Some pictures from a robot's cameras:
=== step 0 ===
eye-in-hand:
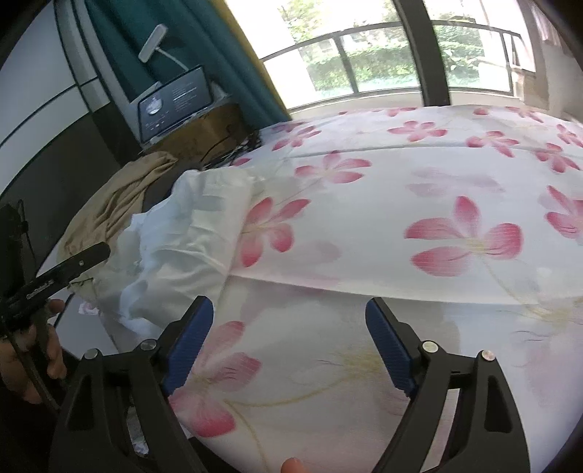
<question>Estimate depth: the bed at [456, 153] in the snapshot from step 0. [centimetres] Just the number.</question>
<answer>21.6</answer>
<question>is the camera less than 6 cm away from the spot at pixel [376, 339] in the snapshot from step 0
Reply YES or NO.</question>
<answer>NO.</answer>
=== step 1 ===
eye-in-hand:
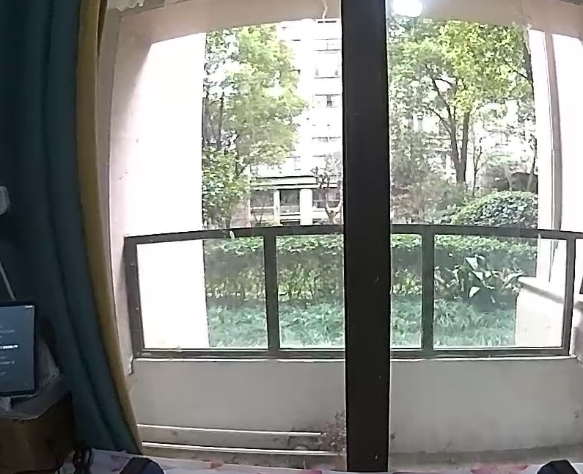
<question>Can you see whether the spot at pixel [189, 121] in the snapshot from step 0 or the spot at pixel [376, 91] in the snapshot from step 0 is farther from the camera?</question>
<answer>spot at pixel [376, 91] in the snapshot from step 0</answer>
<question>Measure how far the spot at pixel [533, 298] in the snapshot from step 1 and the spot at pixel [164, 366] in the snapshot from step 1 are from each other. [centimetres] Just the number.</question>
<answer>189.8</answer>
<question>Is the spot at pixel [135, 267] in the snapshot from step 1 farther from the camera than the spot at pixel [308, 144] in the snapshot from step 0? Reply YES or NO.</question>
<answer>YES.</answer>
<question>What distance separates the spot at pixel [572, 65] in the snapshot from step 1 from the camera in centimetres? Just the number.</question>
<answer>186.6</answer>
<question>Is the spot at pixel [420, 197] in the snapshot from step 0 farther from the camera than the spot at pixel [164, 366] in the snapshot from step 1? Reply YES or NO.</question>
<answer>NO.</answer>
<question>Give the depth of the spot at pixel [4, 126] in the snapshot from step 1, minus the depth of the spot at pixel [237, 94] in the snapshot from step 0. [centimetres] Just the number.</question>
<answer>17.8</answer>
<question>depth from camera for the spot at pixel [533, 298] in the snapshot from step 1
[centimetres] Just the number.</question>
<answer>201.8</answer>
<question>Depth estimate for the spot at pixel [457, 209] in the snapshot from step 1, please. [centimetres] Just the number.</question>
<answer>202.8</answer>
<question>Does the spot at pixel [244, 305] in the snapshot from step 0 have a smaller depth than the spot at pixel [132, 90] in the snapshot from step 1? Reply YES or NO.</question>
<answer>YES.</answer>
